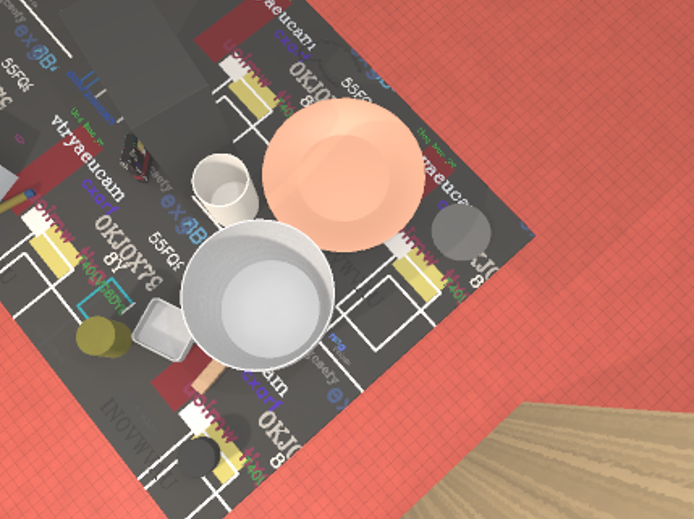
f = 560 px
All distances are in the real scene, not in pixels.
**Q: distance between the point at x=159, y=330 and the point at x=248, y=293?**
0.14 meters.

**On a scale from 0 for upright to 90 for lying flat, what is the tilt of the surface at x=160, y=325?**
90°.

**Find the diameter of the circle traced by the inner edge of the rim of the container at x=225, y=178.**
0.07 meters.

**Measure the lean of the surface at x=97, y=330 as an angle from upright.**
90°.

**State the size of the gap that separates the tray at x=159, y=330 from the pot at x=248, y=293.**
0.02 meters.

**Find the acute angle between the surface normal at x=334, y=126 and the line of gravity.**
18°.

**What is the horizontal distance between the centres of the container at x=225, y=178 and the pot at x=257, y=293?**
0.17 meters.

